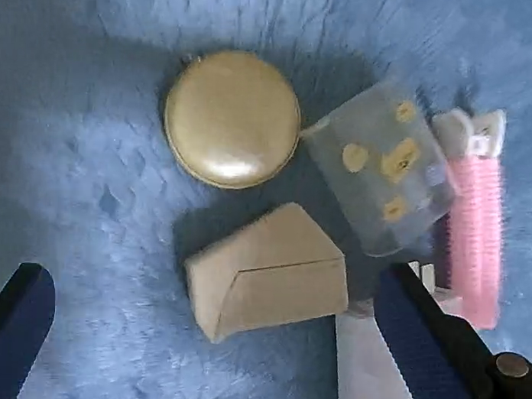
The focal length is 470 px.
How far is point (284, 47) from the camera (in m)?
0.203
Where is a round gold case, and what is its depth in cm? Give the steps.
Position in the image: (231, 119)
Endpoints: (201, 56), (262, 182)
Size in pixels = √((262 − 201)² + (182 − 56)²) = 140 px
Physical size ≈ 5.5 cm
Distance from the camera = focal length × physical size / size in pixels = 470 × 5.5 / 140 = 18.5 cm
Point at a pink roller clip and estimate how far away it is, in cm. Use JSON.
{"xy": [476, 222], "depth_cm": 18.6}
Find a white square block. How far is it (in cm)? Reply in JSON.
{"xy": [369, 368], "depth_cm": 16.5}
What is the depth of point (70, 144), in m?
0.185
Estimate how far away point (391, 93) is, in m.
0.179
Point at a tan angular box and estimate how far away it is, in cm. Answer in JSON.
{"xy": [270, 283], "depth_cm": 16.7}
